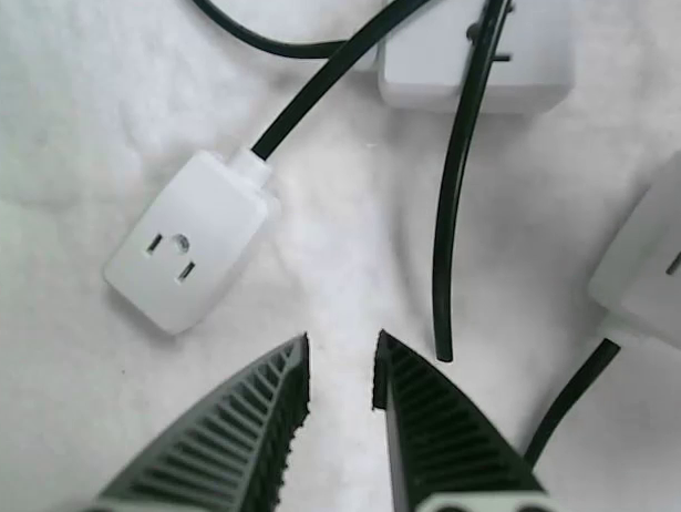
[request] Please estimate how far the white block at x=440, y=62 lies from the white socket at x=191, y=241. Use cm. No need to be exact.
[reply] About 7 centimetres.
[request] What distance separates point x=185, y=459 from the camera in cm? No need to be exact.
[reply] About 8 centimetres.
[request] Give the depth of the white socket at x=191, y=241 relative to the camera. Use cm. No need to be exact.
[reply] About 12 centimetres.
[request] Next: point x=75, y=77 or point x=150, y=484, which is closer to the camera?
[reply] Point x=150, y=484.
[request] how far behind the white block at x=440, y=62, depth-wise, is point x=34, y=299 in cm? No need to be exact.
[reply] About 3 centimetres.
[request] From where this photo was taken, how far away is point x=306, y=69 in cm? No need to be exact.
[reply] About 13 centimetres.
